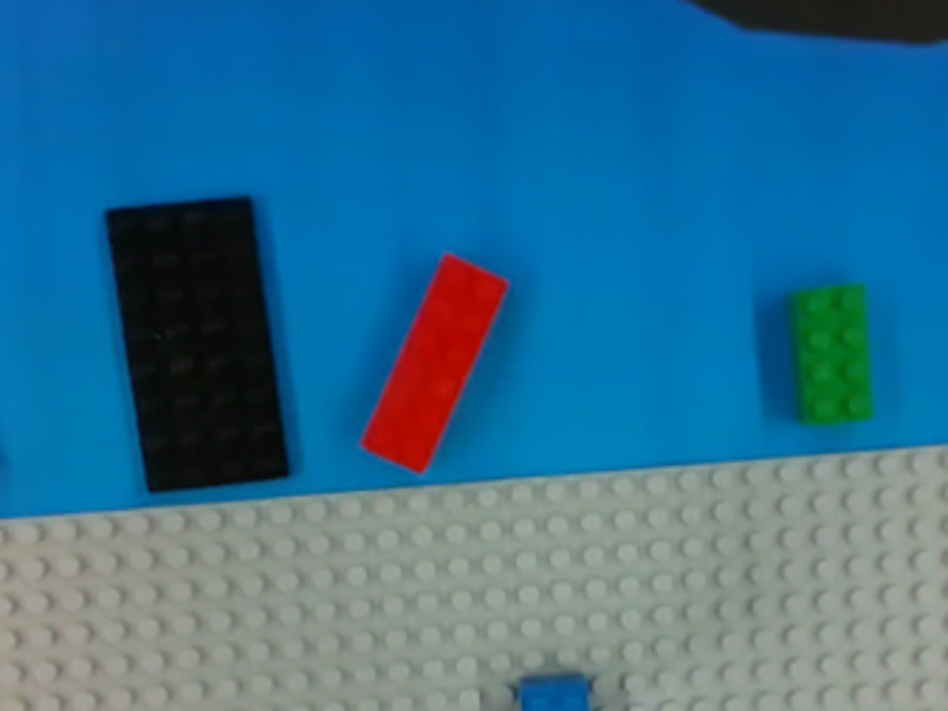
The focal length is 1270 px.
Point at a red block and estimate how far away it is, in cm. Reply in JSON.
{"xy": [455, 317], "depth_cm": 28.6}
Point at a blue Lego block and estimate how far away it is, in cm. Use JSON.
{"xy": [557, 692], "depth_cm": 29.8}
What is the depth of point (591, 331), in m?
0.30
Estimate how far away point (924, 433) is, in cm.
30.7
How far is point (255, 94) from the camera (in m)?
0.29
